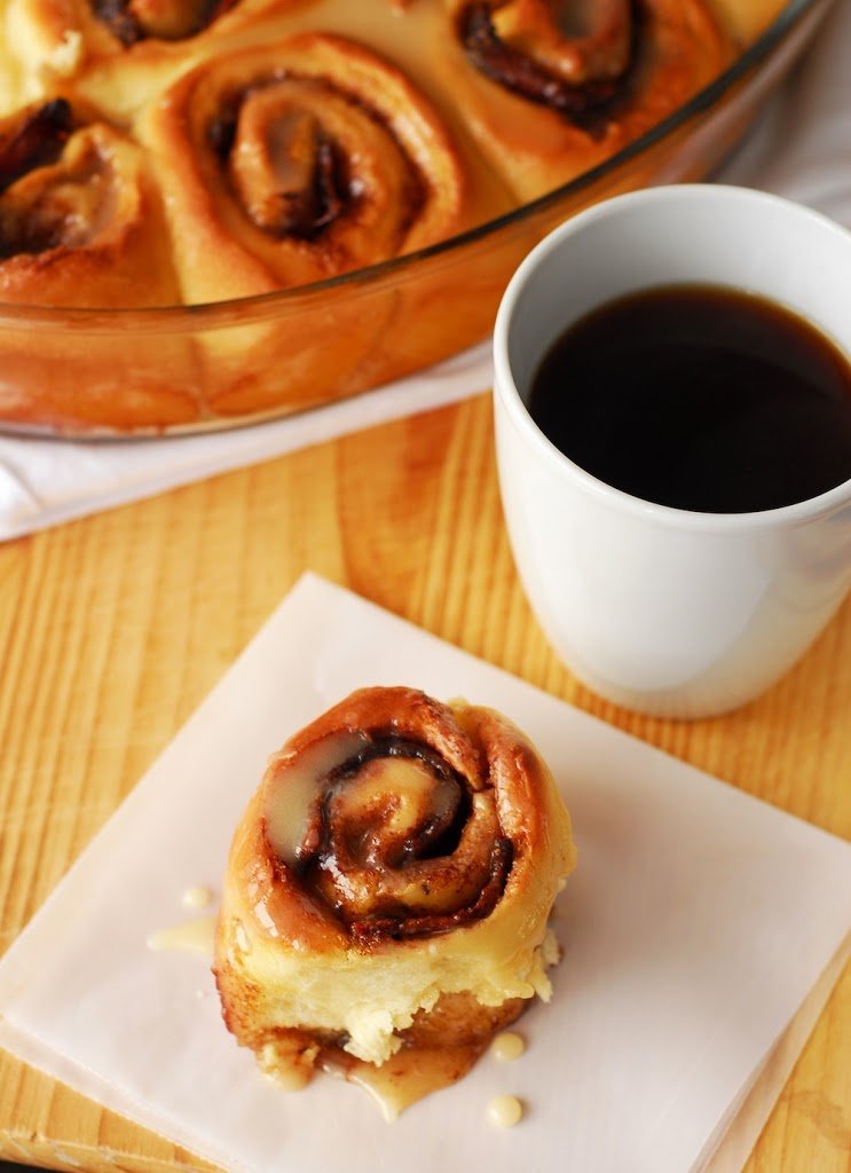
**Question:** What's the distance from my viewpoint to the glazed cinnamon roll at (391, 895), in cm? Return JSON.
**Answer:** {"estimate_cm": 40.9}

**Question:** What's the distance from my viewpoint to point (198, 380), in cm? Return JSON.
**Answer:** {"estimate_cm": 51.6}

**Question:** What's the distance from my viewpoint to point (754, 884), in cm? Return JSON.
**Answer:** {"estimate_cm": 45.9}

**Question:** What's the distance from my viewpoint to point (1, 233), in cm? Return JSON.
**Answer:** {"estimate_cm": 51.0}

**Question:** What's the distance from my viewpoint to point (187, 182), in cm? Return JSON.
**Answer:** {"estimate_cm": 50.9}

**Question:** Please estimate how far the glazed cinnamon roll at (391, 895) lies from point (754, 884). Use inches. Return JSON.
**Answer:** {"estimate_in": 3.6}

